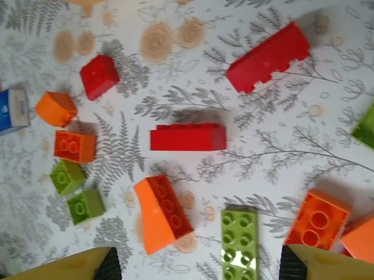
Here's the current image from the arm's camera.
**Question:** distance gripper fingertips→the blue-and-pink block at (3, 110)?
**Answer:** 42.7 cm

